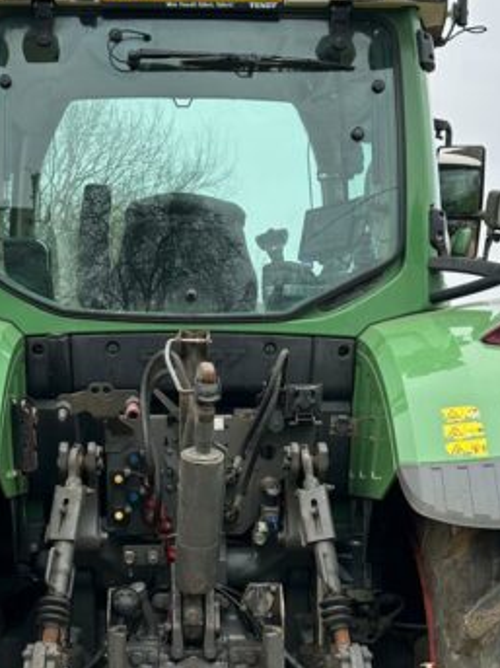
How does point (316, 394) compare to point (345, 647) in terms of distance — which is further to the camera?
point (316, 394)

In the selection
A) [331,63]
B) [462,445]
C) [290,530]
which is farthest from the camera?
[331,63]

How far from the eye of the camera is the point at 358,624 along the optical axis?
113 inches

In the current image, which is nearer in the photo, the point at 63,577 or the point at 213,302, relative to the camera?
the point at 63,577

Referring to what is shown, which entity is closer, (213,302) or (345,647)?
(345,647)

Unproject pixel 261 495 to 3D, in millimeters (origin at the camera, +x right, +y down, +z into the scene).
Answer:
(30, 415, 2993)

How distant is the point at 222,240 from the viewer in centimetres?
329

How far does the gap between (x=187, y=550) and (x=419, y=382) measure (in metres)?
0.62

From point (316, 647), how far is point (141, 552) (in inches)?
19.9

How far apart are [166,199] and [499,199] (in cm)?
126

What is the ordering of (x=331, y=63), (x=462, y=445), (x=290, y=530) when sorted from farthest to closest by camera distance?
(x=331, y=63) → (x=290, y=530) → (x=462, y=445)

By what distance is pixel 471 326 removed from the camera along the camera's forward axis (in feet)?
9.42

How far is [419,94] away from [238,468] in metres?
1.20

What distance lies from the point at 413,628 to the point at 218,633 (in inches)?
23.1

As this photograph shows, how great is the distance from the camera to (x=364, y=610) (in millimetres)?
2992

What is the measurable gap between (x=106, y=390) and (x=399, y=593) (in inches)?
36.8

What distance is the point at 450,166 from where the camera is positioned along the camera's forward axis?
404 cm

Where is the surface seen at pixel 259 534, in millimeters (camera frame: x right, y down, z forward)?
(25, 506, 2933)

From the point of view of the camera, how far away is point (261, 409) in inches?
116

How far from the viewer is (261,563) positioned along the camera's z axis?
9.80 feet

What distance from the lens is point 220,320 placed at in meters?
3.21

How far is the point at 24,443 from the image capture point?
9.25 feet

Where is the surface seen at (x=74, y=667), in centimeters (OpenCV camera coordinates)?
(-43, 81, 278)
